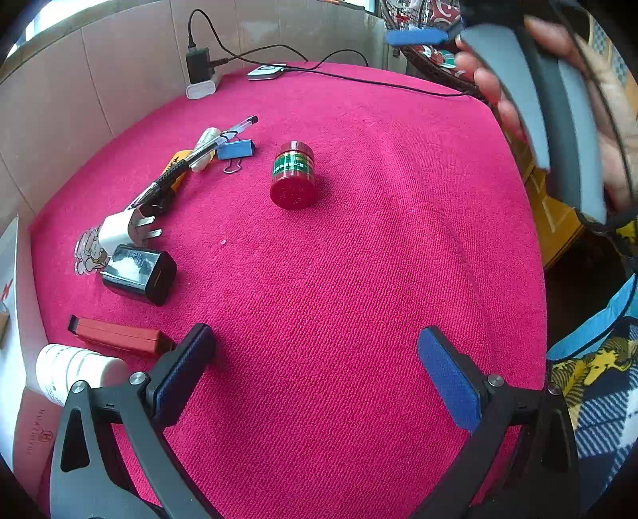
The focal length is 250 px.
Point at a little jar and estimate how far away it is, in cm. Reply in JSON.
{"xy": [293, 176], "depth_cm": 13.8}
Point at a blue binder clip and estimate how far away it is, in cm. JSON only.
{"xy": [236, 149], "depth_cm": 18.9}
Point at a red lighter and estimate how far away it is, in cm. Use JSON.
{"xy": [116, 334], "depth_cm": 9.2}
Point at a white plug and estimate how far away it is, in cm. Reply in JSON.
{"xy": [120, 228], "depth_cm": 11.9}
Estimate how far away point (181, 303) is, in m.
0.12
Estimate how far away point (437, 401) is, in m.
0.09
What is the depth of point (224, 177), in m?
0.18
